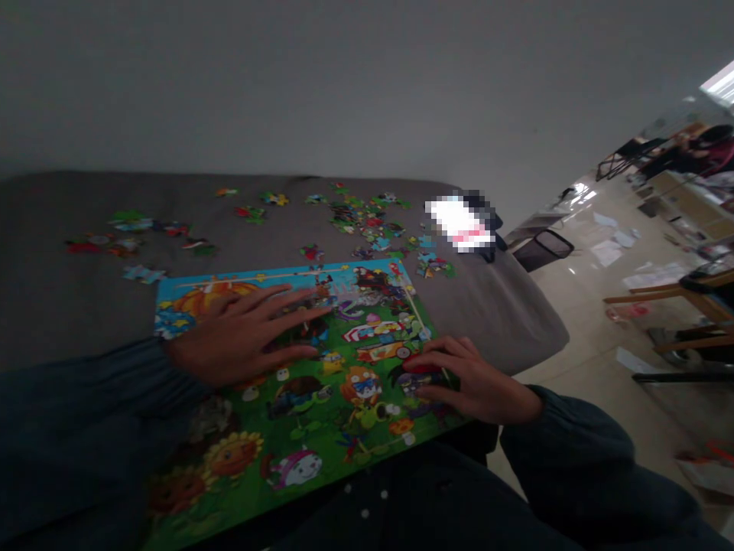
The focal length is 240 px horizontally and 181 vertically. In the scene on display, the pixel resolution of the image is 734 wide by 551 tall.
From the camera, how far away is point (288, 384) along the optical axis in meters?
0.273

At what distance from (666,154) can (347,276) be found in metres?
5.710

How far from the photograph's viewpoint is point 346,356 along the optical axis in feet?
0.971

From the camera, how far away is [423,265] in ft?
1.305

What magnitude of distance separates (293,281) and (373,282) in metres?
0.109

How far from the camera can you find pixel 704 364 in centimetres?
123.5

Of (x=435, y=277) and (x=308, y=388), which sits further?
(x=435, y=277)

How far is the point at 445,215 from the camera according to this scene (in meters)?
0.480

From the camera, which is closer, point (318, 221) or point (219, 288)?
point (219, 288)

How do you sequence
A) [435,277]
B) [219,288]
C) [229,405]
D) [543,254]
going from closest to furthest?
[229,405] < [219,288] < [435,277] < [543,254]

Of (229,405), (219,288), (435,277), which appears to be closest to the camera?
(229,405)

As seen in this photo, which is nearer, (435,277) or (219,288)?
(219,288)

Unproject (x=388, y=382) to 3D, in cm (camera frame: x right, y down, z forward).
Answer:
(2.6, 16.5, 28.3)

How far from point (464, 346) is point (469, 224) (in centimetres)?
33.6

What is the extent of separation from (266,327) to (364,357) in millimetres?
120

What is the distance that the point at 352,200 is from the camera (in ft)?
1.497

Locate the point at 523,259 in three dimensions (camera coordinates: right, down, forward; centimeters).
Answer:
(89.6, -12.3, 127.3)

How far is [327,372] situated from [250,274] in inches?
7.47

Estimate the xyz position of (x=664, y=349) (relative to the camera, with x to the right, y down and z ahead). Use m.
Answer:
(1.788, 0.590, 1.205)

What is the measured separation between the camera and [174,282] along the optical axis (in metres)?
0.326

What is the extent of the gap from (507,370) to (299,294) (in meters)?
0.306

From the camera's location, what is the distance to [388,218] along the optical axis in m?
0.447

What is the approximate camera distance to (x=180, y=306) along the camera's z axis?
0.308m
